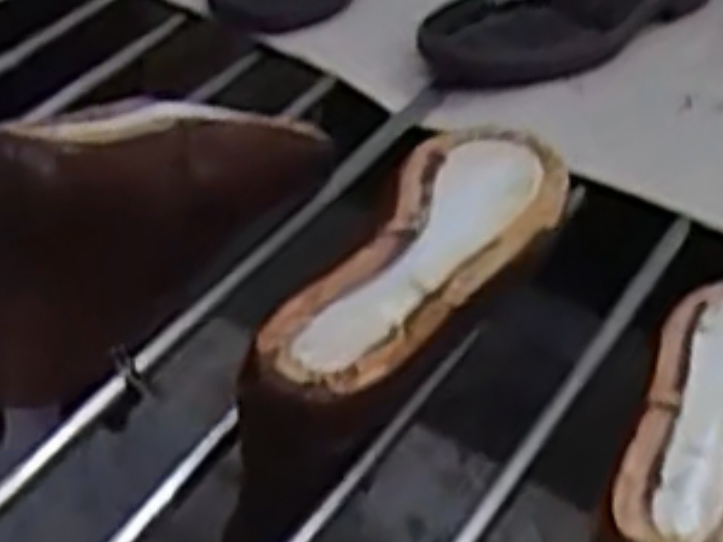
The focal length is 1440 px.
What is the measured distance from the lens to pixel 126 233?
68.6 cm

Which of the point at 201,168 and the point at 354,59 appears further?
the point at 354,59

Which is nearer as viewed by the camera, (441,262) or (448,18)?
(441,262)

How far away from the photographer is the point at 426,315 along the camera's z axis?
2.136 feet

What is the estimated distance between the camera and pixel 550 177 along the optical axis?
0.751 m

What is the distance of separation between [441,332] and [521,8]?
1.364 ft

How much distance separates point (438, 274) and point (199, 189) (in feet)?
0.425

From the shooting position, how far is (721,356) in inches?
25.18

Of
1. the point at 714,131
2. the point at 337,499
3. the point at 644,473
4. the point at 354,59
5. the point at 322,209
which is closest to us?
the point at 644,473

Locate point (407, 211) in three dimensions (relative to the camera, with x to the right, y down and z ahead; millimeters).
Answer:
(22, -29, 697)

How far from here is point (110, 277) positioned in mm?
701

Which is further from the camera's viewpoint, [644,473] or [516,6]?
[516,6]

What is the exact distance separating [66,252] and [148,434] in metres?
0.241

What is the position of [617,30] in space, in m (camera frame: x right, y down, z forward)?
(0.174, -0.164, 0.995)

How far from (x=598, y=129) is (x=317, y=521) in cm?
37.6

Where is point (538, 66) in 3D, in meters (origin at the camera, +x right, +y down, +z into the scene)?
(0.117, -0.135, 0.962)

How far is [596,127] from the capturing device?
0.904 metres

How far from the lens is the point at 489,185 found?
0.724 metres

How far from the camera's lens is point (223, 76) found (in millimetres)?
943

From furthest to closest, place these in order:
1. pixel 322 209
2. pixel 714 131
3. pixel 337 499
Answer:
pixel 714 131 → pixel 322 209 → pixel 337 499

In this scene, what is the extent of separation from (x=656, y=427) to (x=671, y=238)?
9.58 inches

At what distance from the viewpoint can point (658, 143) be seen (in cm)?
89.5

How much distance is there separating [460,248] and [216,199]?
0.130 metres
